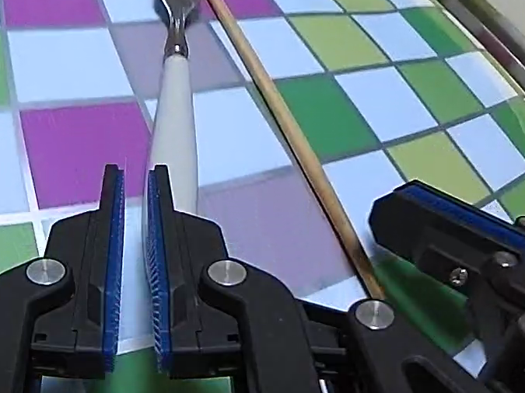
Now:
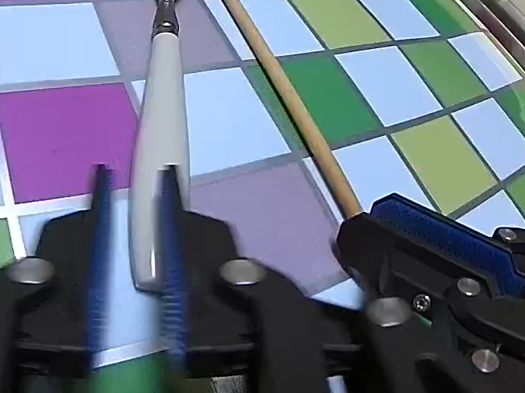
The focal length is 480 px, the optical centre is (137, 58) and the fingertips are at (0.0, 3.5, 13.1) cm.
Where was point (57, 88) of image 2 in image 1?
[77, 107]
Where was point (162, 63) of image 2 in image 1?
[172, 84]
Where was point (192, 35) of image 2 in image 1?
[201, 58]
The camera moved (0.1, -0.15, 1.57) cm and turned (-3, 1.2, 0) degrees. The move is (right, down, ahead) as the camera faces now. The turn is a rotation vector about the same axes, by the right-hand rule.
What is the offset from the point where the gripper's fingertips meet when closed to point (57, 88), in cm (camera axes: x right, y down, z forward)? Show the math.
Same point in image 1: (77, 107)
Lens distortion: small
With the camera's turn undone = (77, 107) rotated by (3, -1.2, 0) degrees = (67, 82)
Disparity in x = 67 - 57 = 10 px
Pixels from centre = 67 - 137 = -70 px
Depth = (focal length * move right - pixels from centre * move ahead) / disparity = (480 * 0.1 - (-70) * 1.57) / 10 = (48 - (-109.9)) / 10 = 157.9 / 10 = 15.8 cm
Right of the camera = (x - centre x) * depth / focal length = (57 - 137) * 15.8 / 480 = -2.6 cm
Down from the camera = (y - centre y) * depth / focal length = (88 - 58) * 15.8 / 480 = 1.0 cm
From the fingertips = (right, down, depth) - fingertips = (-2.6, 1.0, 15.8) - (0.0, 3.5, 13.1) = (-2.6, -2.5, 2.7) cm
Between the fingers? no
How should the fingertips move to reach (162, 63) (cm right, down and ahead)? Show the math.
Same point in image 1: (172, 84)
Lens distortion: small
With the camera's turn undone = (172, 84) rotated by (3, -1.2, 0) degrees = (162, 59)
Disparity in y = 59 - 63 = -4 px, too small to triangulate
Depth: about 17.8 cm
Right of the camera = (x - centre x) * depth / focal length = (162 - 137) * 17.8 / 480 = 0.9 cm
Down from the camera = (y - centre y) * depth / focal length = (63 - 58) * 17.8 / 480 = 0.2 cm
From the fingertips = (right, down, depth) - fingertips = (0.9, 0.2, 17.8) - (0.0, 3.5, 13.1) = (0.9, -3.3, 4.7) cm
Between the fingers? no
